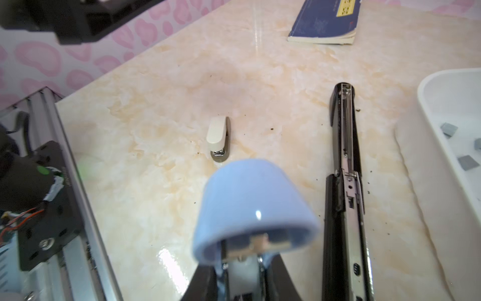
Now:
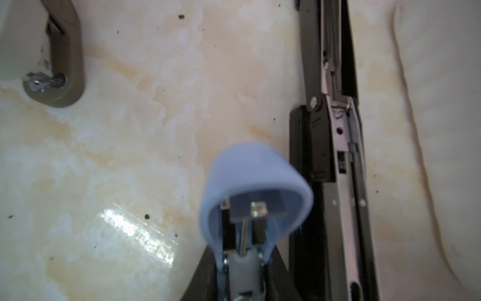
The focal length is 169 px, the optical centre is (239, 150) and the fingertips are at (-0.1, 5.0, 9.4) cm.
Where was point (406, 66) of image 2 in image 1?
[405, 158]
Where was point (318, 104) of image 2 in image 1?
[338, 173]
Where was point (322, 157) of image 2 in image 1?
[340, 199]
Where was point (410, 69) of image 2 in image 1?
[406, 161]
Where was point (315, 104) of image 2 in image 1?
[337, 173]
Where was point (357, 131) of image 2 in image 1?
[359, 188]
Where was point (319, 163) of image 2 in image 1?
[339, 202]
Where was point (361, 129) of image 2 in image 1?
[362, 187]
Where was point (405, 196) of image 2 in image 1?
[413, 242]
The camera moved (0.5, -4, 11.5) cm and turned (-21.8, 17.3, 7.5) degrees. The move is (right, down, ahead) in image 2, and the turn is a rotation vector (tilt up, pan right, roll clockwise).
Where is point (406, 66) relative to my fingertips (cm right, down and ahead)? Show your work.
Match in image 1: (405, 158)
Lens distortion: small
With the camera's turn undone = (405, 158) rotated by (21.8, -17.3, -7.5) degrees = (329, 80)
Parallax in x = 329 − 406 = -77 px
Pixels from centre = 329 − 239 = 90 px
Depth = (focal length × move right − pixels from centre × move ahead) ÷ parallax = (169 × 0.5 − 90 × 11.5) ÷ (-77) = (84.5 − 1035) ÷ (-77) = -950.5 ÷ (-77) = 12.3 cm
Right of the camera ≈ 12.2 cm
Down from the camera ≈ -5.8 cm
Offset = (right, down, depth) − fingertips = (12.2, -5.8, 12.3) − (-0.1, 5.0, 9.4) = (12.3, -10.8, 2.9) cm
Between the fingers? no
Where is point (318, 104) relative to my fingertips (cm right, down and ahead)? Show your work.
Match in image 1: (338, 173)
Lens distortion: small
With the camera's turn undone = (338, 173) rotated by (21.8, -17.3, -7.5) degrees = (278, 99)
Parallax in x = 278 − 318 = -40 px
Pixels from centre = 278 − 239 = 39 px
Depth = (focal length × move right − pixels from centre × move ahead) ÷ parallax = (169 × 0.5 − 39 × 11.5) ÷ (-40) = (84.5 − 448.5) ÷ (-40) = -364 ÷ (-40) = 9.1 cm
Right of the camera ≈ 4.3 cm
Down from the camera ≈ -2.3 cm
Offset = (right, down, depth) − fingertips = (4.3, -2.3, 9.1) − (-0.1, 5.0, 9.4) = (4.4, -7.3, -0.3) cm
Between the fingers? no
